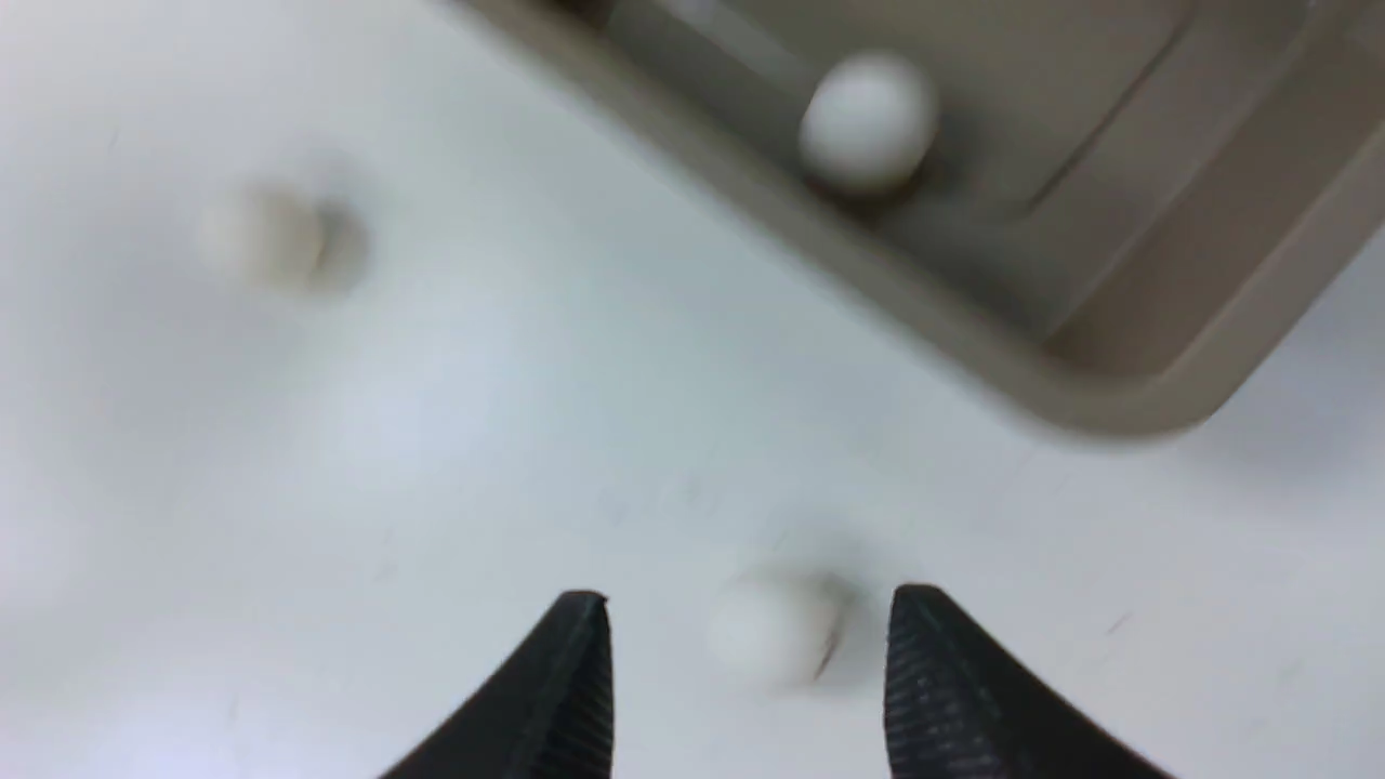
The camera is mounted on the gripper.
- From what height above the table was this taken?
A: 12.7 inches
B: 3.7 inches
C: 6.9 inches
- A
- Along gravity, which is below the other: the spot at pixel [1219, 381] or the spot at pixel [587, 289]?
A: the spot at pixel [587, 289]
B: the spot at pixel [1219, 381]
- A
